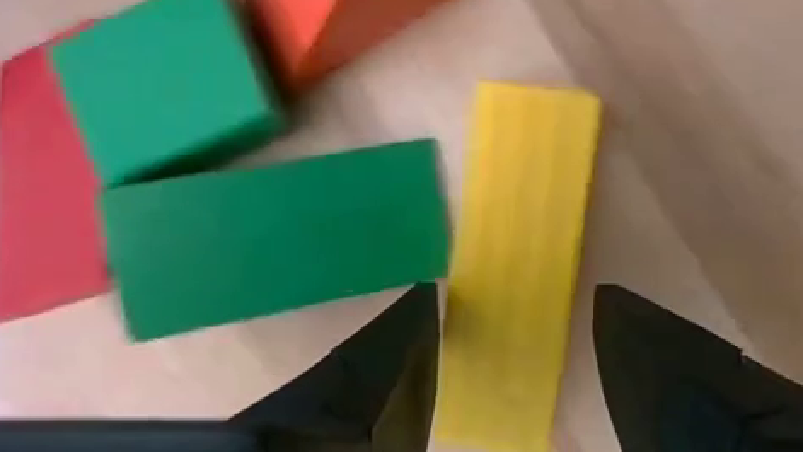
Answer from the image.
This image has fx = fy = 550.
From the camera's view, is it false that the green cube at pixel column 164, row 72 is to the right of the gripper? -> Yes
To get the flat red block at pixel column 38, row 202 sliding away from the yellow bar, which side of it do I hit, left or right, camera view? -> Right
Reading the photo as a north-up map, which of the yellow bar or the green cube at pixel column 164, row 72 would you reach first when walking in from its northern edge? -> The green cube
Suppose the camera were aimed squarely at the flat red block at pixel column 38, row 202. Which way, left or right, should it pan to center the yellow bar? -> Right
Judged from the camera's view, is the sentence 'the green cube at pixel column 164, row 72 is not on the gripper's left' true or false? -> False
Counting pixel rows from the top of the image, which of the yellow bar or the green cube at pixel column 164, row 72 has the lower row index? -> The green cube
